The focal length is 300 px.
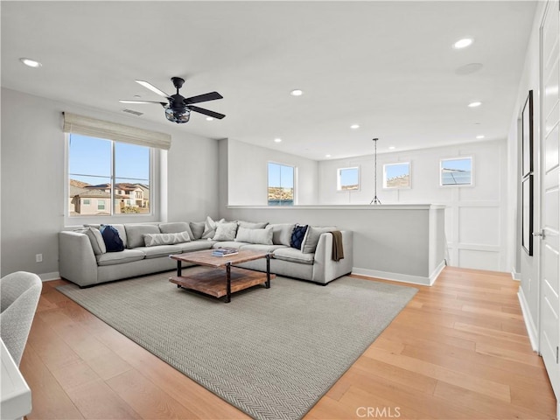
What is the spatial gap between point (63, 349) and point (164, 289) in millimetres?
1606

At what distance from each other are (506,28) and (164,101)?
4010mm

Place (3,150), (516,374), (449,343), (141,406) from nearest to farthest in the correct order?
(141,406)
(516,374)
(449,343)
(3,150)

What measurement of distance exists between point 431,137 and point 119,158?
6.34 meters

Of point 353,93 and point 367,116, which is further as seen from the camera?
point 367,116

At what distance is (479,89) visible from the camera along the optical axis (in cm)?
388

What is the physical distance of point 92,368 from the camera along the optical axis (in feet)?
6.61

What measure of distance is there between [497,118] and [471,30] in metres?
3.27

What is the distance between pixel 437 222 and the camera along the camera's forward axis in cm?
487

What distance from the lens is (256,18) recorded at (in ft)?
8.04

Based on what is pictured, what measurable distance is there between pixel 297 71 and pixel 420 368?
10.2 feet

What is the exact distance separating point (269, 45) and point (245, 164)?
13.9 ft

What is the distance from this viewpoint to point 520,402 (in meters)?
1.67

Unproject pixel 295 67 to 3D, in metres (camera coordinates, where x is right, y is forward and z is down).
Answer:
(0.17, 3.31, -1.59)

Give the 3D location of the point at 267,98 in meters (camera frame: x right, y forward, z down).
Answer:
(-0.18, 4.26, -1.60)

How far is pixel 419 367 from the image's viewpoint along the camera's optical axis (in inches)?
80.1

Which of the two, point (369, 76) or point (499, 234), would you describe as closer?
point (369, 76)

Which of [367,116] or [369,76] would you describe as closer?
[369,76]

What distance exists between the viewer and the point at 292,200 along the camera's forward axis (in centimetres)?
873

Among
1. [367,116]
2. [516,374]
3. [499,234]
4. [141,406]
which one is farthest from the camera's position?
[499,234]

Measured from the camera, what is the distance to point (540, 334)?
2.16m

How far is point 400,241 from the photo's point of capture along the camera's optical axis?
4.38m

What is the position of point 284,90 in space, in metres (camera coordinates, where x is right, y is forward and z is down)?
(0.06, 3.97, -1.60)
